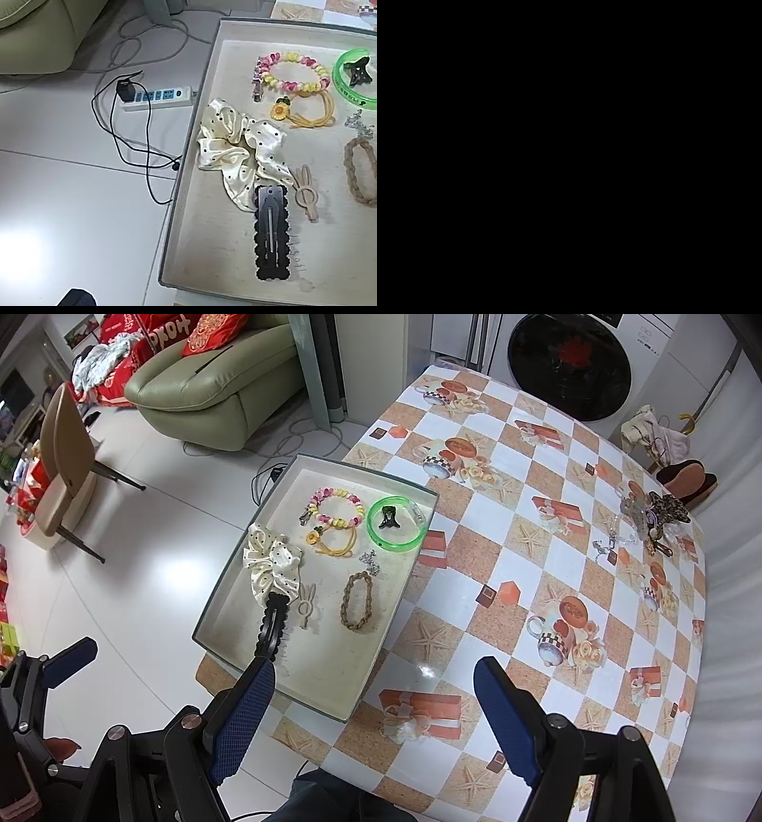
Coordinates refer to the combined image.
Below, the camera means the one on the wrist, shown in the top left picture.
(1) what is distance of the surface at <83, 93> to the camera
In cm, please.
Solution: ~119.7 cm
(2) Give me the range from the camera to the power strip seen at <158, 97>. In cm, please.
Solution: ~108.5 cm
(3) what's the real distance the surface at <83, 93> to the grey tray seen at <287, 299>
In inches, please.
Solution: ~42.6 in
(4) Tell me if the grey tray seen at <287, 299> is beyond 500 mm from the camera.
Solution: No
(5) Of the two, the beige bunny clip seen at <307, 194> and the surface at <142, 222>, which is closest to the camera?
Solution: The beige bunny clip seen at <307, 194>
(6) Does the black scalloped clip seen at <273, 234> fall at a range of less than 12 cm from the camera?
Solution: No
